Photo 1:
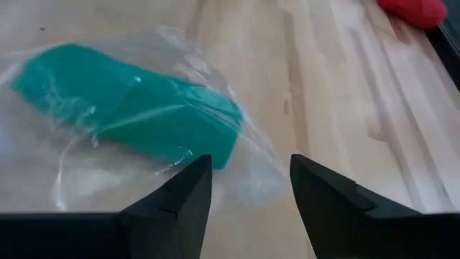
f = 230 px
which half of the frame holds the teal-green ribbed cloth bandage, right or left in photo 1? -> left
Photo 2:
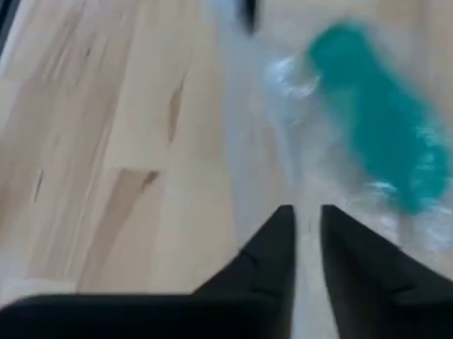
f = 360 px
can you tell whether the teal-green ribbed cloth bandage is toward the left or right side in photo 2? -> right
